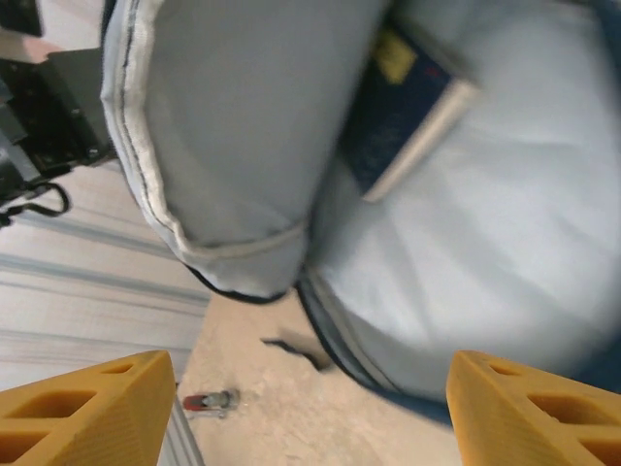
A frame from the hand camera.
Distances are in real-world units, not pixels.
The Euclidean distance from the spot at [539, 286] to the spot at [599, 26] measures 0.144 metres.
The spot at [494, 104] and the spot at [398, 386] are 0.201 metres apart.
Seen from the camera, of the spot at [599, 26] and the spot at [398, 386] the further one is the spot at [398, 386].
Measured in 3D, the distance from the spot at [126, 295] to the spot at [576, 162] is 0.657 metres.
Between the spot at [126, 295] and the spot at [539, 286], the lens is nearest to the spot at [539, 286].
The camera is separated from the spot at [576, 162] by 0.205 metres.
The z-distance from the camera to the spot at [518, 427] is 0.060 metres.
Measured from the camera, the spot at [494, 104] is 0.241 metres away.
